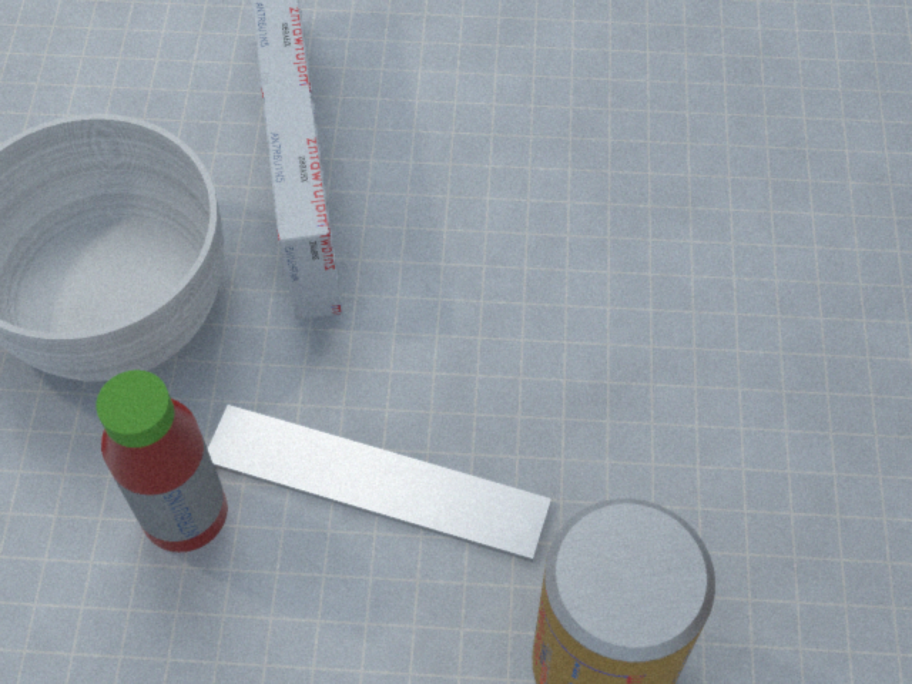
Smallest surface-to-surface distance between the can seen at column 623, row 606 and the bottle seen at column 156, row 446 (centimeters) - 16 cm
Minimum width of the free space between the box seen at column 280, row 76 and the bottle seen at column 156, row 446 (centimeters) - 10 cm
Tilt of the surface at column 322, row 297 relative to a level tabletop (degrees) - 90°
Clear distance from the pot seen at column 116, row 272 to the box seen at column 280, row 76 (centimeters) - 3 cm
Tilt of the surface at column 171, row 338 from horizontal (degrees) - 81°
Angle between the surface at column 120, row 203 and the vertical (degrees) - 26°
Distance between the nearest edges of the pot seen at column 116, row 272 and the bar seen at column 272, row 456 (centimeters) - 4 cm
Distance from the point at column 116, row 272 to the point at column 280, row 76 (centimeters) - 14 cm
